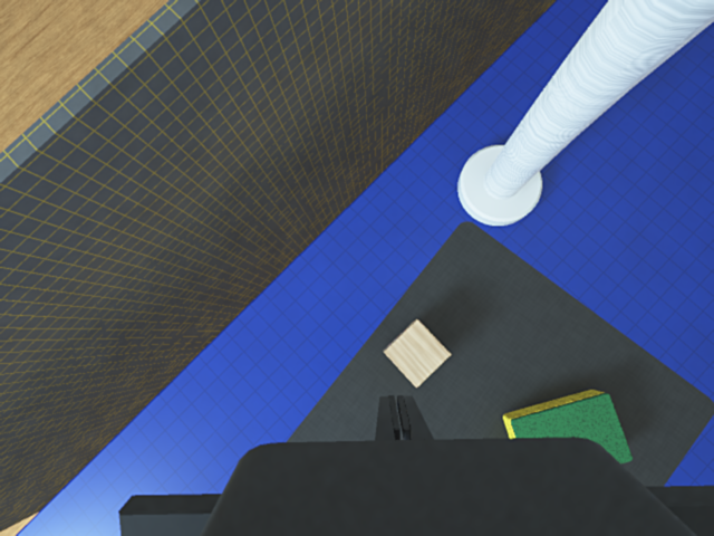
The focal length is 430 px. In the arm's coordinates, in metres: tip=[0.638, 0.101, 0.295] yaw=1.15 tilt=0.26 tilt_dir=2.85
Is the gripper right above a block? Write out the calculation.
Block: pixel (416, 353)
Spot straight below the gripper: (386, 355)
Offset right in the picture ~ 0.030 m
Offset up in the picture ~ 0.005 m
Picture right, in the arm's axes = (cos(yaw), sin(yaw)) = (cos(1.15), sin(1.15)) = (0.408, 0.913)
Picture up, in the arm's axes = (-sin(yaw), cos(yaw)) = (-0.913, 0.408)
Move = offset right * picture right + offset up * picture up = 0.030 * (0.408, 0.913) + 0.005 * (-0.913, 0.408) = (0.008, 0.029) m
New position = tip + move = (0.638, 0.101) + (0.008, 0.029) = (0.646, 0.130) m
Length of the move = sqrt(0.008**2 + 0.029**2) = 0.030 m
Lined up (within 0.02 m)? 0.030 >= 0.02, so no
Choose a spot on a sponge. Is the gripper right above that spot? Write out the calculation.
Sponge: pixel (572, 420)
Spot straight below the gripper: (386, 355)
Offset right in the picture ~ 0.181 m
Offset up in the picture ~ -0.065 m
Picture right, in the arm's axes = (cos(yaw), sin(yaw)) = (cos(1.15), sin(1.15)) = (0.408, 0.913)
Picture up, in the arm's axes = (-sin(yaw), cos(yaw)) = (-0.913, 0.408)
Move = offset right * picture right + offset up * picture up = 0.181 * (0.408, 0.913) + (-0.065) * (-0.913, 0.408) = (0.133, 0.139) m
New position = tip + move = (0.638, 0.101) + (0.133, 0.139) = (0.771, 0.240) m
Length of the move = sqrt(0.133**2 + 0.139**2) = 0.192 m
Lined up (within 0.02 m)? 0.192 >= 0.02, so no
